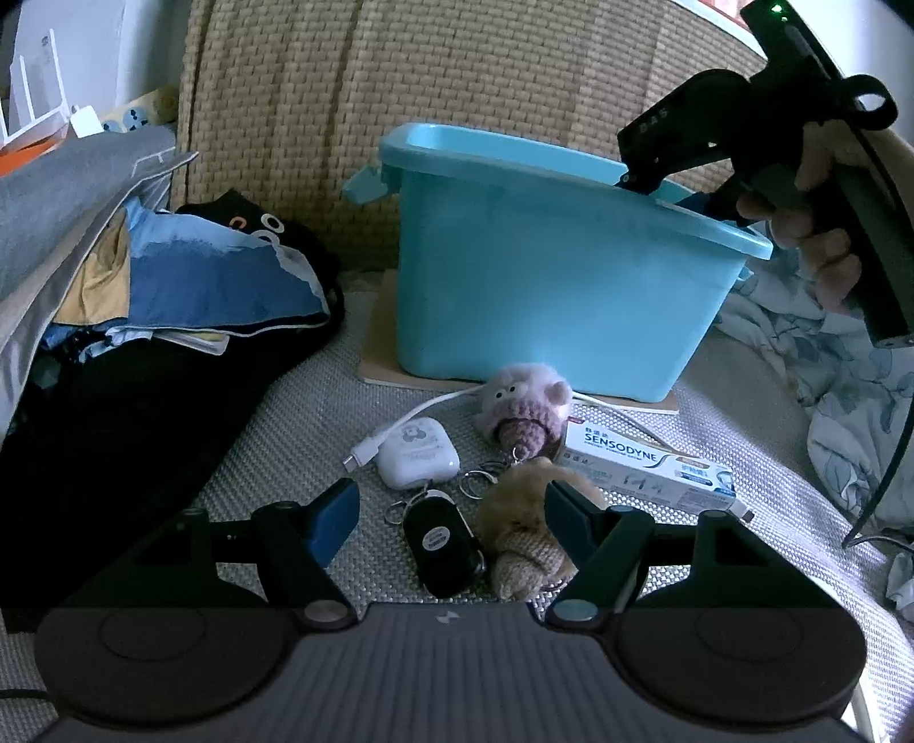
Say someone nudges the Sensodyne toothpaste box @ (649, 466) straight toward the middle of the picture. Would it slide right or left?
Left
With y growing downward, would a filter keeping objects whose y is smaller than the y of the black key fob keep the pink knitted pig charm @ (523, 409)?
Yes
